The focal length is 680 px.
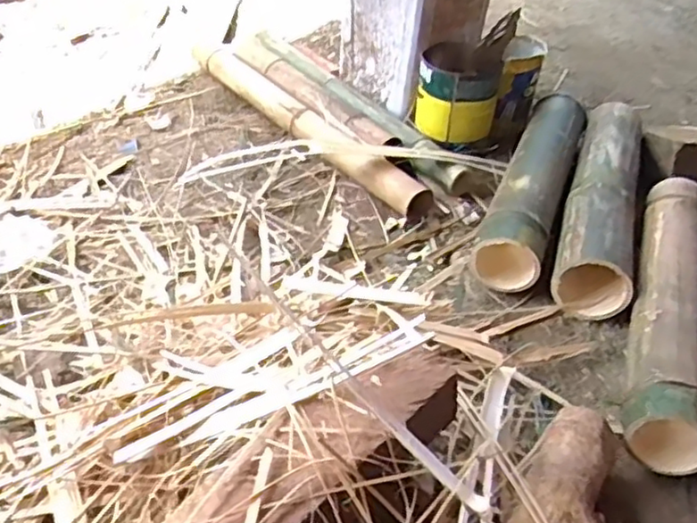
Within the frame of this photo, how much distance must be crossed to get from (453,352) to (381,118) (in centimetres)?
70.6

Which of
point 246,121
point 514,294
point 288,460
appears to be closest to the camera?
point 288,460

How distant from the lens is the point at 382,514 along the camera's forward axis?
0.725 meters

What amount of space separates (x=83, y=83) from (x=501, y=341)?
1.341m

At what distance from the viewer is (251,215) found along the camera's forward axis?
131.4 centimetres

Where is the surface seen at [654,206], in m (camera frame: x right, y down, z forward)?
(0.586, -0.107, 1.340)

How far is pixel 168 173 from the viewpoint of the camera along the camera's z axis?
1.408 m

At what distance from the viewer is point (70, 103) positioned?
1.718 metres

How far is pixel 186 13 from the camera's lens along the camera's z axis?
7.462 ft

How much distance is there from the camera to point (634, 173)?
139.0 cm

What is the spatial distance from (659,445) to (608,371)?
175 mm

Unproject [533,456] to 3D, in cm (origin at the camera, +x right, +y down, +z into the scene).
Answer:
(23.4, 24.8, 88.8)

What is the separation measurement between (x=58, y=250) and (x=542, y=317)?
0.858 meters

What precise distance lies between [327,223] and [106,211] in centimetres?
44.0

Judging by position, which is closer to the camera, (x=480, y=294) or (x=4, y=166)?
(x=480, y=294)

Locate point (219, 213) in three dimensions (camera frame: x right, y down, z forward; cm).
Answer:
(-25.8, -9.5, 133.4)

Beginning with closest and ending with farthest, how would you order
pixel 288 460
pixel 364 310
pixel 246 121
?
pixel 288 460
pixel 364 310
pixel 246 121

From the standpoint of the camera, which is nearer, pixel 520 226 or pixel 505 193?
pixel 520 226

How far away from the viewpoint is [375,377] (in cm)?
78.7

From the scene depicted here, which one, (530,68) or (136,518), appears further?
(530,68)

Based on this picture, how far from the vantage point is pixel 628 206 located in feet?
4.085

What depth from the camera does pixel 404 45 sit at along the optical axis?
5.109 feet

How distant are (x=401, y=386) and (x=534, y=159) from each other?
2.405 ft
